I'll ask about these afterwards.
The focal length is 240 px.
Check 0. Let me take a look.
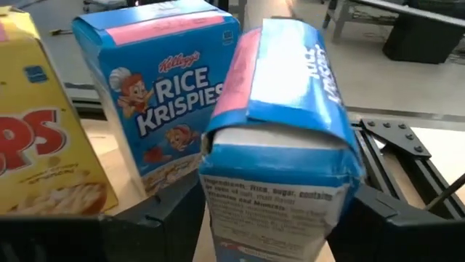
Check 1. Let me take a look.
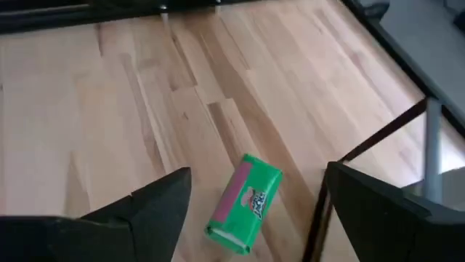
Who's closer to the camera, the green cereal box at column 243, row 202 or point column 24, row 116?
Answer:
green cereal box at column 243, row 202
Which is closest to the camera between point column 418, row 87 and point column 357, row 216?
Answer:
point column 357, row 216
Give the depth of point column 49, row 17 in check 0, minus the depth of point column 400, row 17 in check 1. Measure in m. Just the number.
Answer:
0.664
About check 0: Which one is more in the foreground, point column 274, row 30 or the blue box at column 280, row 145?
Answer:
blue box at column 280, row 145
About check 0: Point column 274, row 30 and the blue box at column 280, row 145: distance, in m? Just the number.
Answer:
0.054
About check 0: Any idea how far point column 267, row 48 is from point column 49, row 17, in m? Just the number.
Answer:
3.768
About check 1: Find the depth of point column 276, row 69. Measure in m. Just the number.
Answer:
0.431
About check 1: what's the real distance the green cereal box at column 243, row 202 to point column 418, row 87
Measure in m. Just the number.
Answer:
0.464
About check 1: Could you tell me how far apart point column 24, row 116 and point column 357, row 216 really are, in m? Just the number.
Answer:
0.413
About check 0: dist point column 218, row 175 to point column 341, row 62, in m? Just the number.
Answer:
2.626
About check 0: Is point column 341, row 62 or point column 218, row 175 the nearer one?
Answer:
point column 218, row 175
